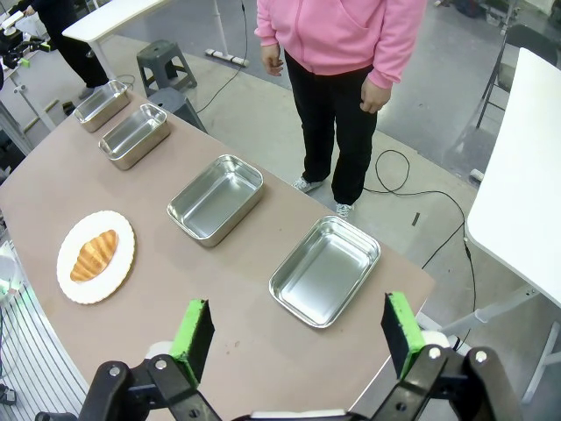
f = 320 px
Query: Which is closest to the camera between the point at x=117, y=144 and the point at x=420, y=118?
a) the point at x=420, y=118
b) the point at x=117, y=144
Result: b
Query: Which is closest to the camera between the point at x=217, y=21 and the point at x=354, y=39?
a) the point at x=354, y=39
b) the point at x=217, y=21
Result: a
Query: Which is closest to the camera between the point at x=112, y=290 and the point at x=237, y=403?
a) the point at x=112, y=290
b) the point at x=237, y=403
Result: b
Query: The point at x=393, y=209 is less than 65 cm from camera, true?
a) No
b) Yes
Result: a
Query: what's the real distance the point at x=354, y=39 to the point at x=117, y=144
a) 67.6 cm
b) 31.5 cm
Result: a
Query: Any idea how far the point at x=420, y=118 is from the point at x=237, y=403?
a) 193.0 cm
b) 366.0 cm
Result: a
